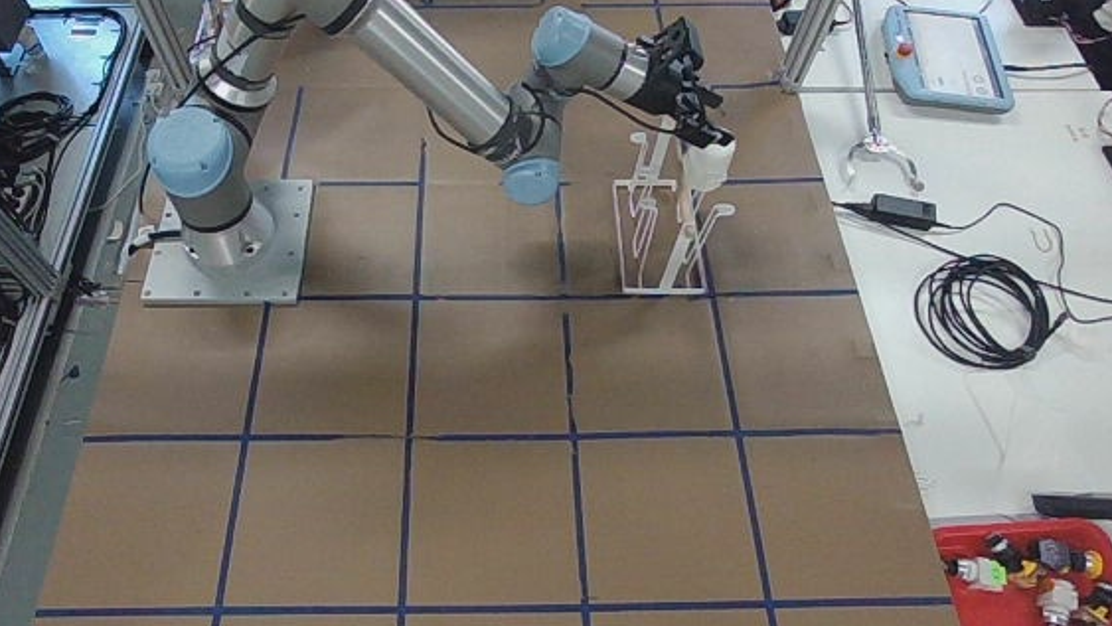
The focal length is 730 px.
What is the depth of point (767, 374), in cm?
110.8
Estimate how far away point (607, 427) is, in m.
1.064
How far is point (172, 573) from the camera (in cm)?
97.1
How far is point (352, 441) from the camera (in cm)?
105.8
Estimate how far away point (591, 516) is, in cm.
100.3
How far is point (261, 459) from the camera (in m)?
1.050
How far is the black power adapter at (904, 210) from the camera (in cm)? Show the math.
Edges: (872, 206), (937, 214)
Real span: about 11.4 cm
Span in the image = sqrt((937 - 872)^2 + (214 - 206)^2) = 65 px
Distance = focal length * real span / span in the image = 730 * 11.4 / 65 = 128.0 cm
